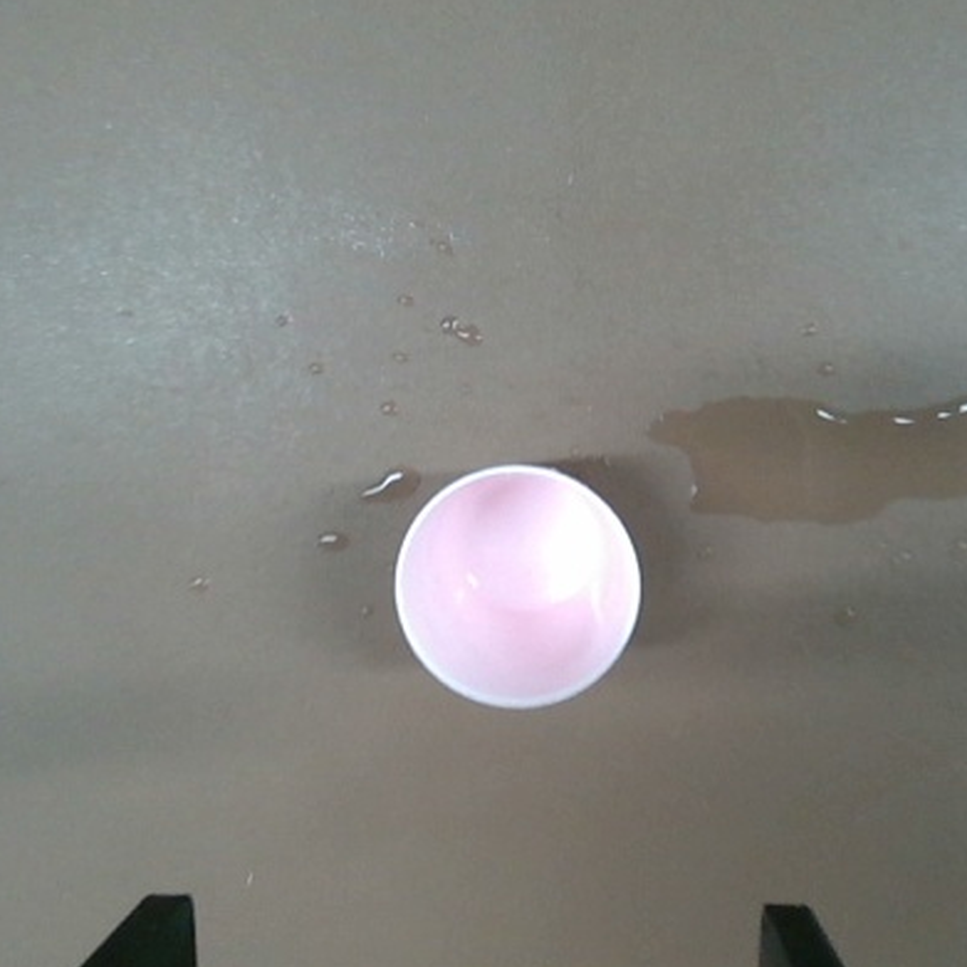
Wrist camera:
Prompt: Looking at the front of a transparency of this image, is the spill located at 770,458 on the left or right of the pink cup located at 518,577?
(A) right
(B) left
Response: A

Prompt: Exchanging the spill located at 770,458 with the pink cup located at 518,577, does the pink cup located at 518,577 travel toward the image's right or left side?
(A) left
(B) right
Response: B

